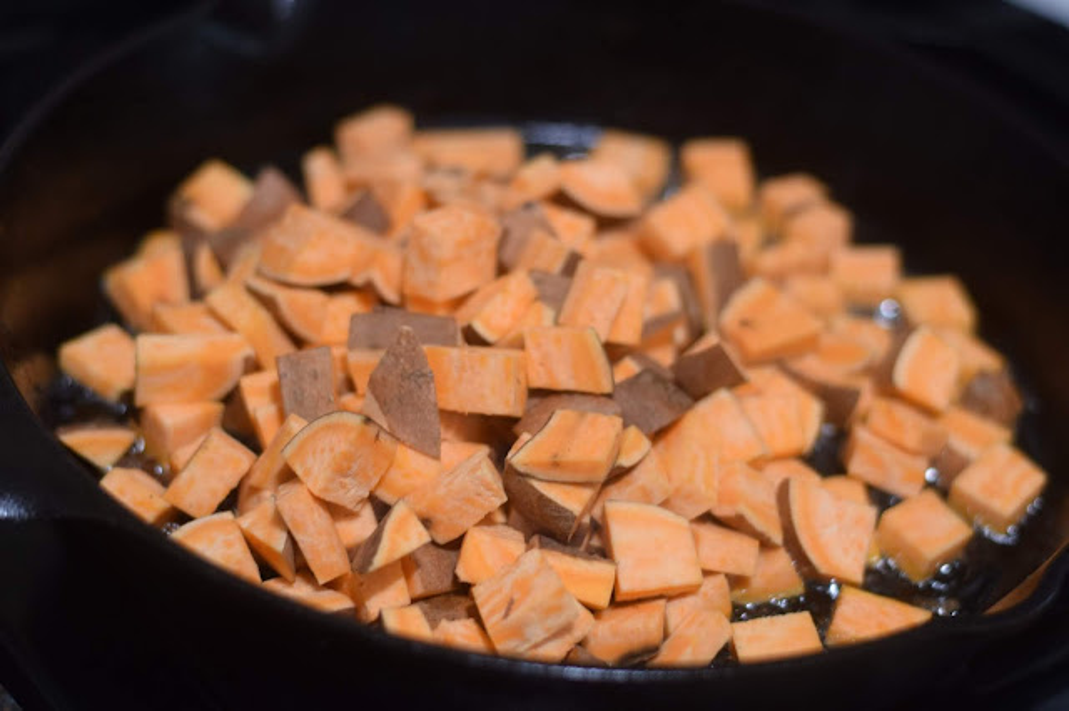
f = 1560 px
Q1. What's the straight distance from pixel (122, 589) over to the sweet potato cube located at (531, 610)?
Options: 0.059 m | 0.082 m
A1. 0.082 m

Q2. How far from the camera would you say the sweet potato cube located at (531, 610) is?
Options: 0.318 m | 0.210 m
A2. 0.318 m

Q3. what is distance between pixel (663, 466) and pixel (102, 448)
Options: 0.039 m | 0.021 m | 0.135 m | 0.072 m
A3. 0.135 m

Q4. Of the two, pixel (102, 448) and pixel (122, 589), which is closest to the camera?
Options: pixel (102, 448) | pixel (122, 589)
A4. pixel (122, 589)

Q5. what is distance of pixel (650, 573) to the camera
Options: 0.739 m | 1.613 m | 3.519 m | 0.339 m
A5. 0.339 m

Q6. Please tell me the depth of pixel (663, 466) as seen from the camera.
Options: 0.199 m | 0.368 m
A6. 0.368 m

